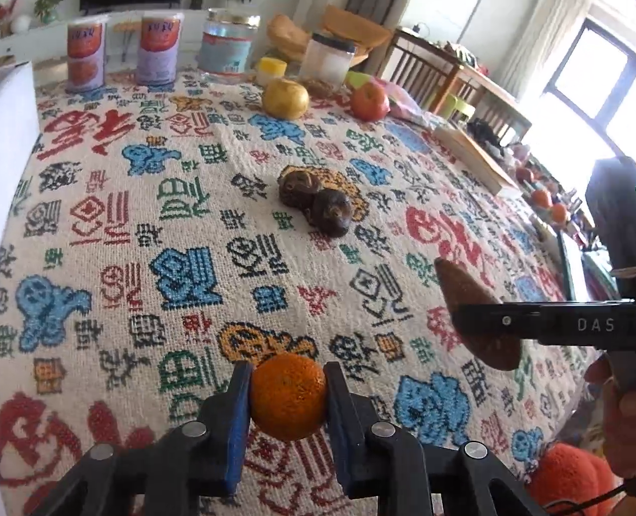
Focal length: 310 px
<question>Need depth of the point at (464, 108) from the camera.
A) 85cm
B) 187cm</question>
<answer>B</answer>
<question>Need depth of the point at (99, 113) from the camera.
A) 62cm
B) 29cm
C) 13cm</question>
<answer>B</answer>
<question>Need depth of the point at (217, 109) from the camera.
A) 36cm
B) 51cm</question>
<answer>A</answer>
